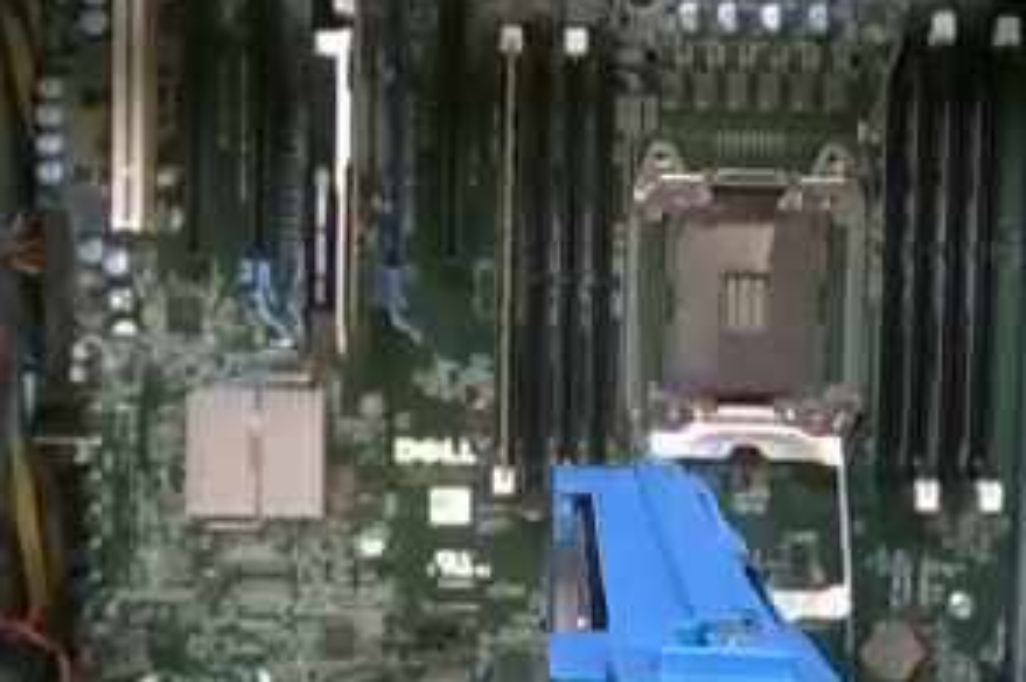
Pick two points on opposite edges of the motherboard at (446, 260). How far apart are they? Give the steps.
Real size ≈ 31.4 cm
Opposite edges: (59, 254), (1021, 269)
Apparent size = √((1021 − 59)² + (269 − 254)²) = 962 px
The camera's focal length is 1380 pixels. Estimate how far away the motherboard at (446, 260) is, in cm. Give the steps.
Depth = focal length × real size ÷ apparent size = 1380 × 31.4 ÷ 962 = 45.0 cm
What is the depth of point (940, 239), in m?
0.448
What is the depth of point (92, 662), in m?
0.453
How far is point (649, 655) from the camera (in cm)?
11.7
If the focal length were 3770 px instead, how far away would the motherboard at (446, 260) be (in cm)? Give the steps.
Depth = focal length × real size ÷ apparent size = 3770 × 31.4 ÷ 962 = 123.1 cm
